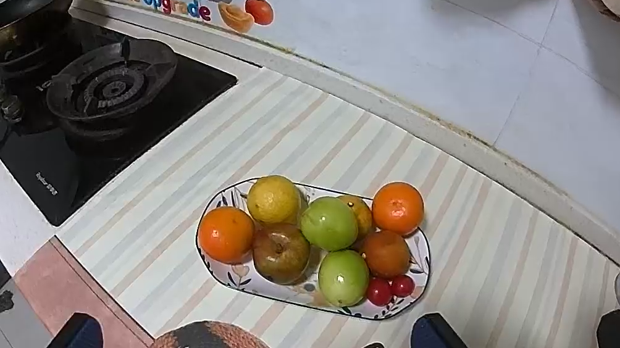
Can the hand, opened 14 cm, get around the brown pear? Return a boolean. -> True
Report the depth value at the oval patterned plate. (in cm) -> 38.8 cm
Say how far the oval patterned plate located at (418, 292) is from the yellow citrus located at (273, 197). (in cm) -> 19.7 cm
